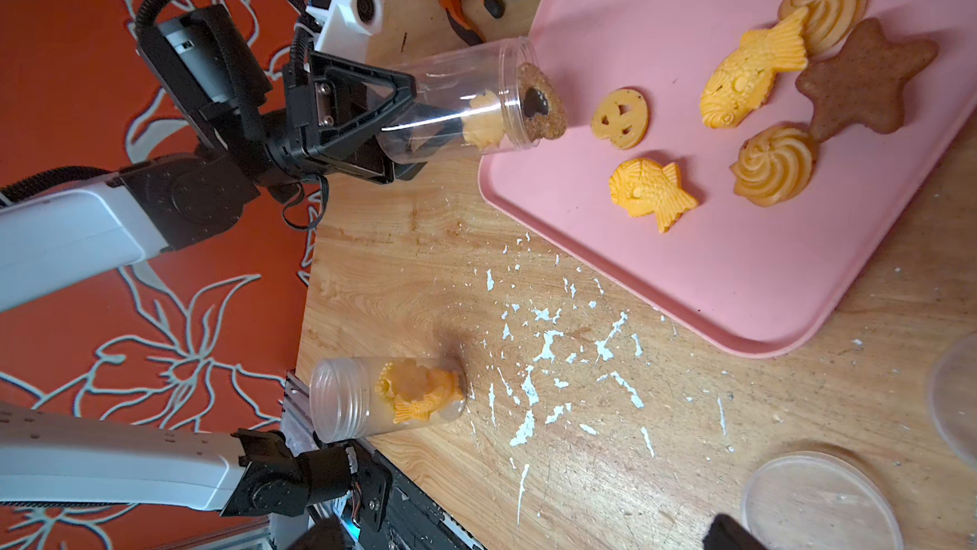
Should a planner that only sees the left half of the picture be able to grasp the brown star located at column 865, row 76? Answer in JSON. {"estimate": "no"}
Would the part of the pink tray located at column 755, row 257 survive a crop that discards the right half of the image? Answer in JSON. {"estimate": "no"}
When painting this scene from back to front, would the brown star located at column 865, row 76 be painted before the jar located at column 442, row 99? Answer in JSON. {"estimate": "no"}
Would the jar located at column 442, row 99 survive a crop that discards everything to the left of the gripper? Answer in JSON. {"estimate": "no"}
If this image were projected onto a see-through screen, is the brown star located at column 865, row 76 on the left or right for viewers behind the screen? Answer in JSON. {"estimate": "left"}
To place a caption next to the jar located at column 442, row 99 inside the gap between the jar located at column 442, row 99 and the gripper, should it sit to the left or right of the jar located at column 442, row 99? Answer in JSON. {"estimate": "right"}
